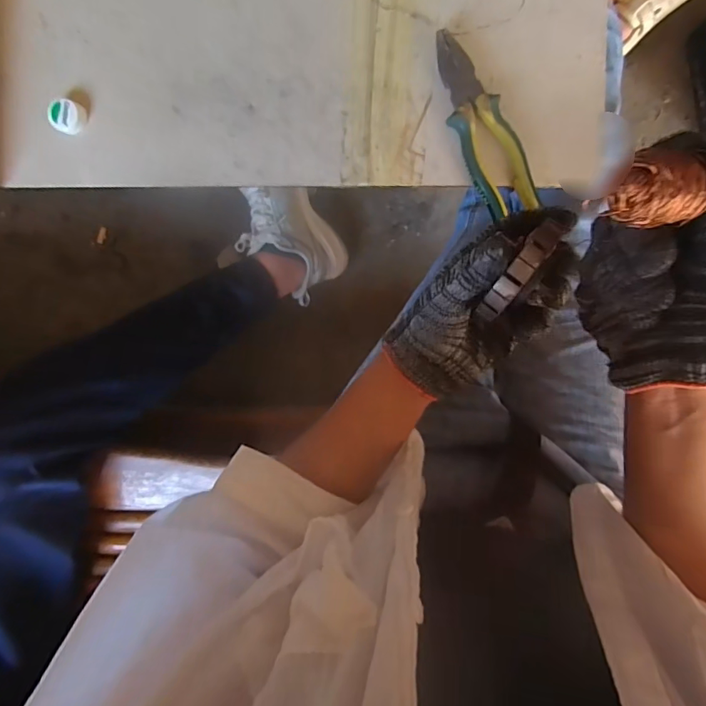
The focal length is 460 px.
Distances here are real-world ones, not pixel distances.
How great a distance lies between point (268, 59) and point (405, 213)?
0.460 metres

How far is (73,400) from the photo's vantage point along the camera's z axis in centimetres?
61.7

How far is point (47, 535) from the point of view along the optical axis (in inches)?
24.56

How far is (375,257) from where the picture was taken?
0.876 m

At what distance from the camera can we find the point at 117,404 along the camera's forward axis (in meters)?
0.653

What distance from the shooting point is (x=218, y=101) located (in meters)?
0.451

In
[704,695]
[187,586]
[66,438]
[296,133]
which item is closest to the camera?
[704,695]

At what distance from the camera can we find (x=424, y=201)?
84.4 cm

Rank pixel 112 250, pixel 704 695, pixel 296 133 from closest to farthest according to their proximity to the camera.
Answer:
pixel 704 695, pixel 296 133, pixel 112 250

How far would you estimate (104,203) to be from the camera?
933 millimetres

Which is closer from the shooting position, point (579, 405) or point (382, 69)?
point (382, 69)

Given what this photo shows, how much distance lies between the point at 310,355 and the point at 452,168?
523mm

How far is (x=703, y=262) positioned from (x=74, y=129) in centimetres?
54.6

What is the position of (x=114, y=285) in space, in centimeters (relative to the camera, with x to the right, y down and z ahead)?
(-47.2, -14.4, 98.4)

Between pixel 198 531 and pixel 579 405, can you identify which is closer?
pixel 198 531

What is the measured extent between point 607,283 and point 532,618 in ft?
0.897

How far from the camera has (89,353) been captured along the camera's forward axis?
62.9cm

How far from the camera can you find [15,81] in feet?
1.562

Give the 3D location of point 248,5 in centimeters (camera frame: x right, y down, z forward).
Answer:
(-10.0, -33.7, 42.7)

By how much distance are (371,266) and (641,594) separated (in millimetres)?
705

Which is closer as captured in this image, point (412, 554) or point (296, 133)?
point (412, 554)

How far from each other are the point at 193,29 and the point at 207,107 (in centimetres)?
7.5

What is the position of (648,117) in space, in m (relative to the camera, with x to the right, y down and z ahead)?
(0.534, -0.426, 0.741)
